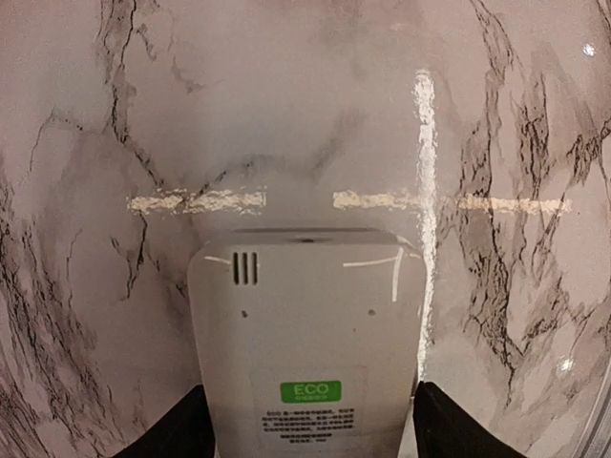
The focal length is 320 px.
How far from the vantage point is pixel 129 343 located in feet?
0.30

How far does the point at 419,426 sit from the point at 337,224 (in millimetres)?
69

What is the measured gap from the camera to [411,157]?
88mm

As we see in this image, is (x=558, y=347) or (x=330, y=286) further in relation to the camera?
(x=558, y=347)

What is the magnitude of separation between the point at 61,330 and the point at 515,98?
179 mm

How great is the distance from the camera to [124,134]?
0.08 metres

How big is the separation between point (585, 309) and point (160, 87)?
0.17 meters

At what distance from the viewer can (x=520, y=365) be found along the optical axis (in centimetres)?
9.8

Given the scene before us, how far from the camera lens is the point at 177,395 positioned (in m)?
0.10

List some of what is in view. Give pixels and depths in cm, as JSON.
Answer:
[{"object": "white remote control", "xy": [305, 325], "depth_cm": 7.3}]

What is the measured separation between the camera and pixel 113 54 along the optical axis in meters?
0.08

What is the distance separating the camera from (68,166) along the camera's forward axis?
84 millimetres

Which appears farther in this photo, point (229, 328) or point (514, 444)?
point (514, 444)

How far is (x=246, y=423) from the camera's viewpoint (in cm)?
7.7

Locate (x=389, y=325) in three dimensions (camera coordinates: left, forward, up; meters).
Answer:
(-0.019, 0.075, -0.022)

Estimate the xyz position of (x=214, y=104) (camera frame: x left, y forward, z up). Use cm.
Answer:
(2.8, 8.4, 3.7)

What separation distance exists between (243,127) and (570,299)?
0.13 m
